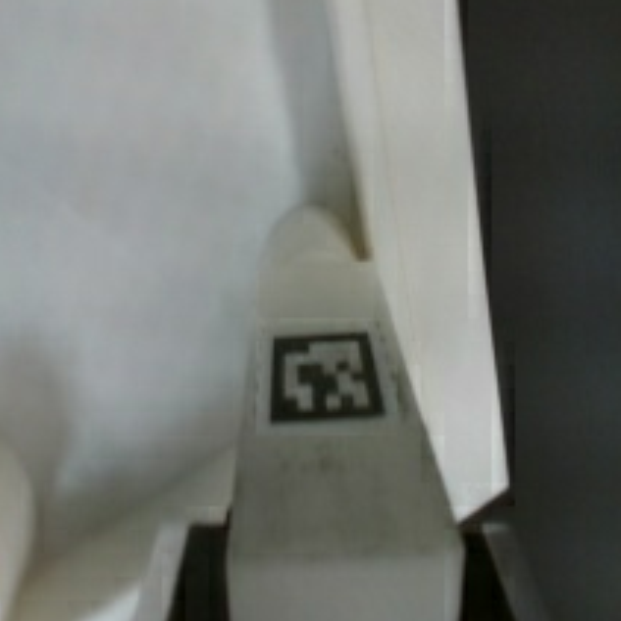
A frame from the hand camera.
- Depth to the surface at 169,504, please. Reply in plain English.
- The estimated depth of the surface at 169,504 from the camera is 15.6 cm.
- Now determine: the surface at 616,213 or the surface at 369,39, which is farther from the camera? Reply in plain English.
- Given the surface at 616,213 and the surface at 369,39, the farther one from the lens is the surface at 616,213.
- farther from camera: the surface at 98,92 or the surface at 122,478? Reply in plain English.
- In this photo, of the surface at 98,92 and the surface at 122,478, the more distant one is the surface at 122,478.
- I'd like the distance from the camera to the surface at 498,130. Reply in plain English.
- The camera is separated from the surface at 498,130 by 14.7 cm.
- How far is the surface at 278,231 from me, looking through this camera? Reply in plain English.
- The depth at the surface at 278,231 is 14.1 cm.
- Estimate the true distance between the surface at 122,478 and the surface at 498,130. Reply in plain English.
- The distance from the surface at 122,478 to the surface at 498,130 is 13.9 cm.
- Could you work out the distance between the surface at 98,92 and the surface at 369,39? Reply in plain English.
- The distance of the surface at 98,92 from the surface at 369,39 is about 7.7 cm.
